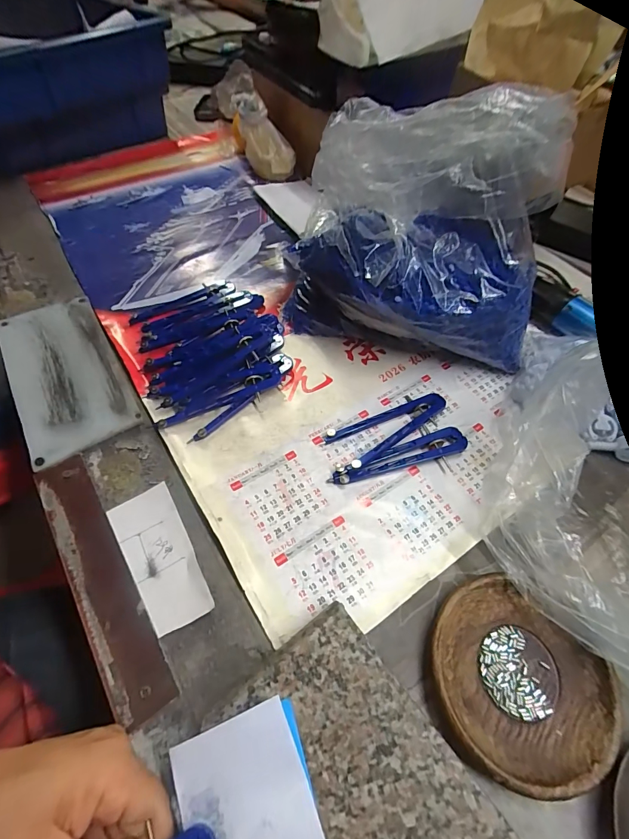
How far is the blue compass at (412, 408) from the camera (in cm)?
35.3
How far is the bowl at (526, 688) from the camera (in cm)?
24.2
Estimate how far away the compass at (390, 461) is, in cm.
33.4
